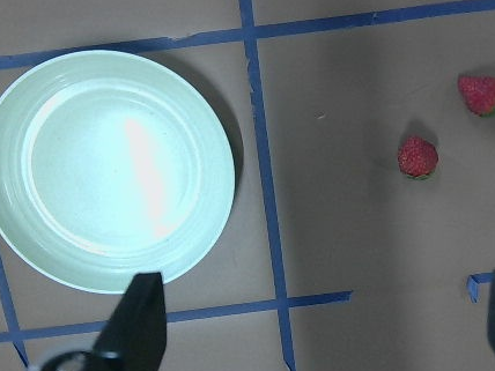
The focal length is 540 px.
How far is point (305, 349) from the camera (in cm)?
49.5
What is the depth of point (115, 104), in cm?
42.7
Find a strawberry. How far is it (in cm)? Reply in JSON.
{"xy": [418, 155], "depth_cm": 42.5}
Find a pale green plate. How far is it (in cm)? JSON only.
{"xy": [106, 161], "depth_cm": 43.9}
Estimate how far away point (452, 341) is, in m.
0.499
